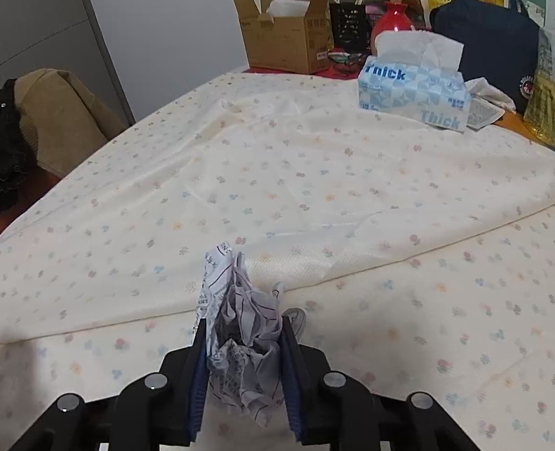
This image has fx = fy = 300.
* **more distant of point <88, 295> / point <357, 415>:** point <88, 295>
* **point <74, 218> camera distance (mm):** 231
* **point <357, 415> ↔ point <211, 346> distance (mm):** 64
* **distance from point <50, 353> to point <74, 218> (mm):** 133
